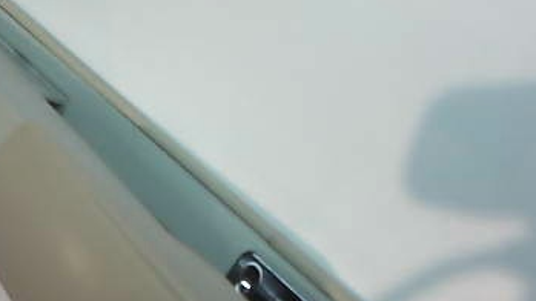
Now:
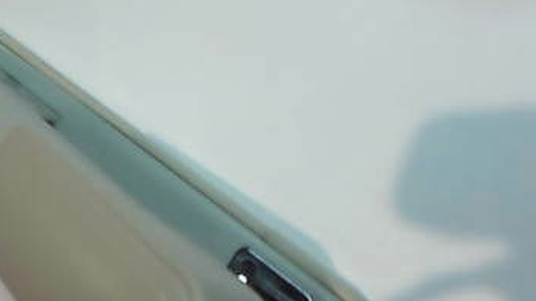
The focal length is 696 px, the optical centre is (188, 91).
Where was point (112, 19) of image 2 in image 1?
out of view
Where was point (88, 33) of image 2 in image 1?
[96, 0]
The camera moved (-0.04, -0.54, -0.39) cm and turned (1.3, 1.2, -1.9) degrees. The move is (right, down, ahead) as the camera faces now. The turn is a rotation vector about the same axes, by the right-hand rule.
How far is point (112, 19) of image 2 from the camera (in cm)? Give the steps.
In image 1: out of view, so can't triangulate
Depth ≈ 20.4 cm
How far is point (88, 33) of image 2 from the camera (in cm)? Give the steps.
In image 1: (96, 0)
Lens distortion: small
Corrected for the turn = (96, 0) rotated by (-1.3, -1.2, 1.9) degrees = (84, 13)
Shift in y = 13 − 33 = -20 px
Pixels from centre = 13 − 91 = -78 px
Depth = (focal length × move down − pixels from centre × move ahead) / shift = (696 × (-0.54) − (-78) × (-0.39)) / (-20) = (-375.84 − 30.42) / (-20) = -406.26 / (-20) = 20.3 cm
